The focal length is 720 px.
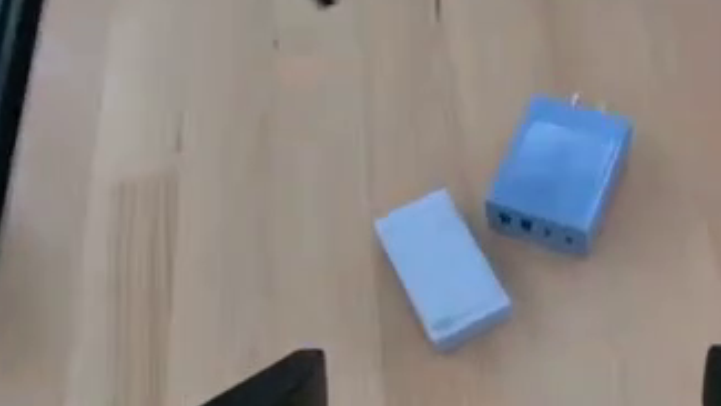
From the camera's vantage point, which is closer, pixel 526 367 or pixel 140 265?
pixel 526 367

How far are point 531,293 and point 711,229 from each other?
0.264ft

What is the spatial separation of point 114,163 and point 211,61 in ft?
0.242

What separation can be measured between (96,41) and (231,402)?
387 millimetres

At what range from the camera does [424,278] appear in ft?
0.957

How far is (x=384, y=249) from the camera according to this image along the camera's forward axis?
11.93 inches

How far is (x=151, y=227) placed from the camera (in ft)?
1.174

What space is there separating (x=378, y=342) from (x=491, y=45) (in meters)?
0.161

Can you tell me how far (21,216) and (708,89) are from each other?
33.8 cm

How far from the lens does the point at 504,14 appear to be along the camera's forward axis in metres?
0.370

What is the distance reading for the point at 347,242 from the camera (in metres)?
0.326

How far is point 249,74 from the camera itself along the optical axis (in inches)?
15.39

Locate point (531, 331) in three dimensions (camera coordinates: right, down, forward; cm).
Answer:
(6.9, 5.2, 28.4)

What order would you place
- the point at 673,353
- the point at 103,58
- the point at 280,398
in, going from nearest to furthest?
1. the point at 280,398
2. the point at 673,353
3. the point at 103,58

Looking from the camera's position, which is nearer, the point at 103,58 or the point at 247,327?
the point at 247,327

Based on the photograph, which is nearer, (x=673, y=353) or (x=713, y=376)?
(x=713, y=376)

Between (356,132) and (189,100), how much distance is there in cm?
9.5

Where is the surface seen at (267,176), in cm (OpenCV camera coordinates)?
(-4.3, -1.2, 35.5)

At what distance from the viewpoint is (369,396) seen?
0.946 ft

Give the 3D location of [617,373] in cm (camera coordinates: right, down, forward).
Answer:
(10.0, 6.6, 26.7)

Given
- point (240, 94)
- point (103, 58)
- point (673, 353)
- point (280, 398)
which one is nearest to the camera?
point (280, 398)

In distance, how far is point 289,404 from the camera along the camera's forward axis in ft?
0.291

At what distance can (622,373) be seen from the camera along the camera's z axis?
26.6 centimetres
